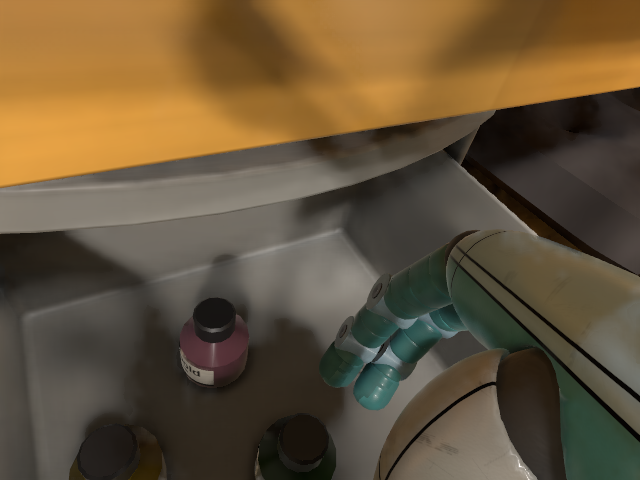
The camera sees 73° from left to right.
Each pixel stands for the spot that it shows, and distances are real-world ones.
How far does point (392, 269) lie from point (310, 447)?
0.184 metres

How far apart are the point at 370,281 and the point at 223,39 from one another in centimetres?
31.9

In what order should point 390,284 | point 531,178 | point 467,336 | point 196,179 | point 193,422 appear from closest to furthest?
point 196,179
point 390,284
point 193,422
point 467,336
point 531,178

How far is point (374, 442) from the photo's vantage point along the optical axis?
294 millimetres

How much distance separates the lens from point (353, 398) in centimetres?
31.3

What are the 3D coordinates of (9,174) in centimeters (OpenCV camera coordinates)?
(-6.5, -1.4, 9.0)

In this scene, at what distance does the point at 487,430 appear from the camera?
7.8 centimetres

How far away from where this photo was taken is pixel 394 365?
21.0 cm

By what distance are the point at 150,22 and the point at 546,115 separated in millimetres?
517

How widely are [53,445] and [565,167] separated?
0.474m

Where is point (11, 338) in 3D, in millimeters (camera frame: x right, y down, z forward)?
(-197, 63, 274)

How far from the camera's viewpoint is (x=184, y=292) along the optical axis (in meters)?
0.351

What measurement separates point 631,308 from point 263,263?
33.1 cm

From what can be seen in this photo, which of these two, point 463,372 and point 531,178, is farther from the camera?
point 531,178

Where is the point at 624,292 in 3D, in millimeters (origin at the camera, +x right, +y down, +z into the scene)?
(55, 9, 78)

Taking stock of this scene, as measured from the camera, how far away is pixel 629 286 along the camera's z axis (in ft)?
0.261

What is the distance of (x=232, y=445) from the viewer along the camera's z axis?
0.277 meters

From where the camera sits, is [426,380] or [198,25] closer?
[198,25]

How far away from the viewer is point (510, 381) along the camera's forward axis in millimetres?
80

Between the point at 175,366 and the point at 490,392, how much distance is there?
27.1 cm

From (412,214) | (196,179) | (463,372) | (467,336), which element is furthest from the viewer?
(412,214)

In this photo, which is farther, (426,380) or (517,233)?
(426,380)

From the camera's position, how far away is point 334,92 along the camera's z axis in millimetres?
117
